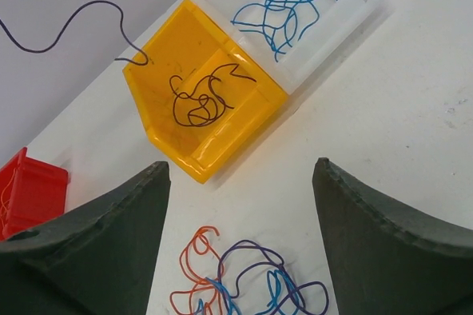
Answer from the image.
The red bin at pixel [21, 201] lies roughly 0.444 meters from the fingertips.
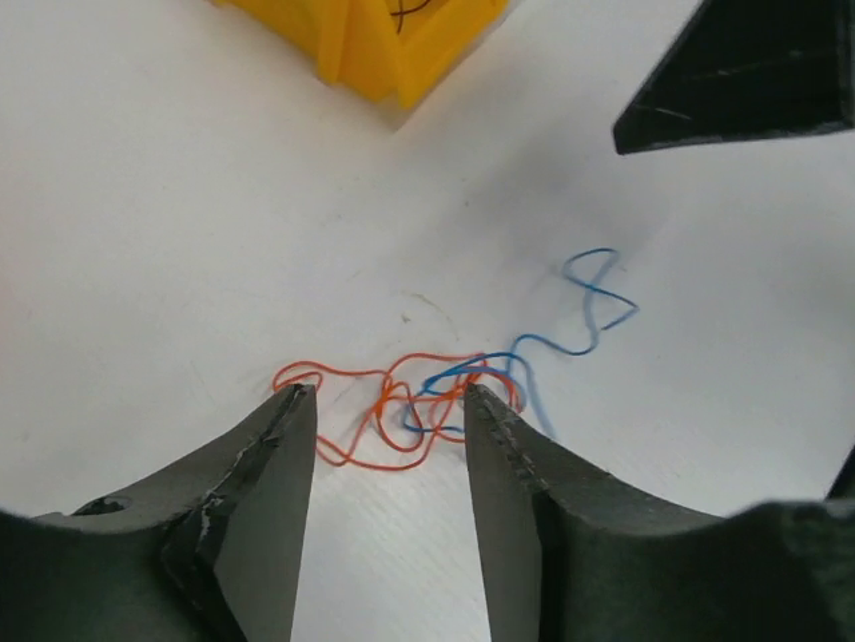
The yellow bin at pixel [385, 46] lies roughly 0.241 meters from the fingertips.
